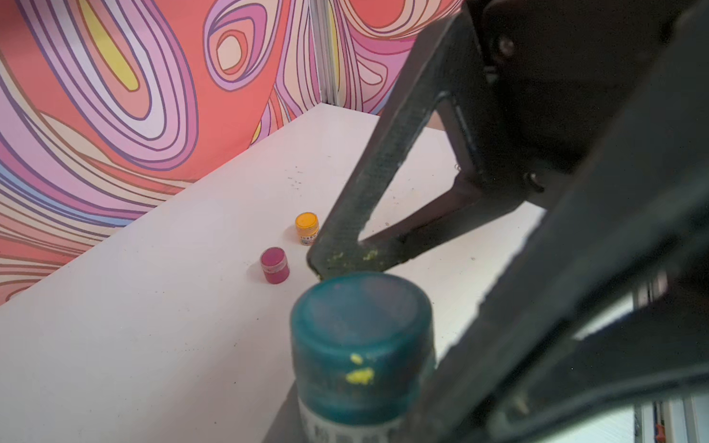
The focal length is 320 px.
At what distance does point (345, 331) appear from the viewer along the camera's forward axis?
0.224 feet

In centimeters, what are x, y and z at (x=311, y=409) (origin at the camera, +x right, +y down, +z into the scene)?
(-0.9, 3.6, 6.8)

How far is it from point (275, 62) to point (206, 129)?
0.22 m

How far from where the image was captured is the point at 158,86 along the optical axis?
0.54m

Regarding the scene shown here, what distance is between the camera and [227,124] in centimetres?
66.4

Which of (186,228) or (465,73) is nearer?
(465,73)

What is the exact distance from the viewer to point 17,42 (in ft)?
1.29

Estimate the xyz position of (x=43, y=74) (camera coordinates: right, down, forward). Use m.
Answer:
(-0.407, -0.181, 0.420)

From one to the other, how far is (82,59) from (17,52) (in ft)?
0.21

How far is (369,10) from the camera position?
0.70m

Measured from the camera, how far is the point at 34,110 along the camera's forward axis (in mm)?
424

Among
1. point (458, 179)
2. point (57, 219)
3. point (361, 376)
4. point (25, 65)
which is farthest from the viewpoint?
point (57, 219)

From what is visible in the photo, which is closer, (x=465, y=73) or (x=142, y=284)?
(x=465, y=73)

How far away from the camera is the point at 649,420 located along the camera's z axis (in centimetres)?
30.0

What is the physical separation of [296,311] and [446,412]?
38 mm

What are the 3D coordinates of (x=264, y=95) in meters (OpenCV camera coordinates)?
(-0.204, -0.269, 0.721)

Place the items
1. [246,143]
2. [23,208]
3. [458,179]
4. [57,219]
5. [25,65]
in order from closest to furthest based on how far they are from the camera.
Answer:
1. [458,179]
2. [25,65]
3. [23,208]
4. [57,219]
5. [246,143]

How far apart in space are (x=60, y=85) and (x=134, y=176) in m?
0.15

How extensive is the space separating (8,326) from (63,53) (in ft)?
1.10

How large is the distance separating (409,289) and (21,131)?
1.882 feet

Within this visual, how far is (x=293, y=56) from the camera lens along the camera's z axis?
76.1 centimetres

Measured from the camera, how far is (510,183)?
4.54 inches

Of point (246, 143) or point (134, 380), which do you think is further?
point (246, 143)
